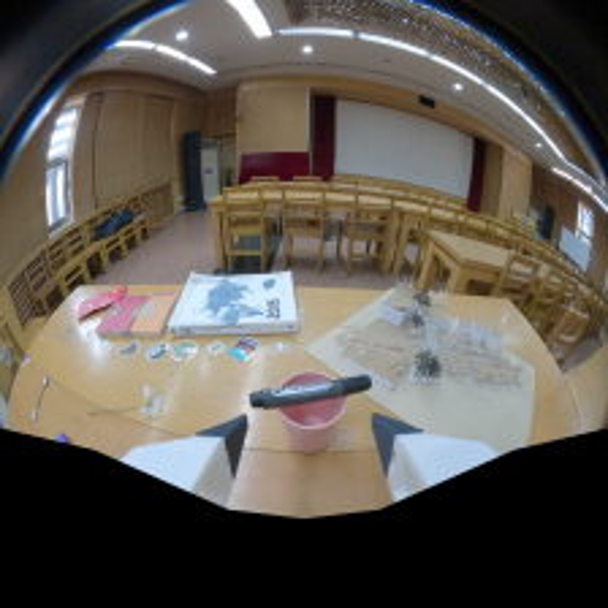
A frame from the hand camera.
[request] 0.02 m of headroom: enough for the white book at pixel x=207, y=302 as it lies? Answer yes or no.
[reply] No.
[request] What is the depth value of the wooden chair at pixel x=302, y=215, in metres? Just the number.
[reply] 2.200
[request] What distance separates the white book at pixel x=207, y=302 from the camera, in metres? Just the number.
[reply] 0.521
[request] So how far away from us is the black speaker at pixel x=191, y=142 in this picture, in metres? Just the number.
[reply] 4.068
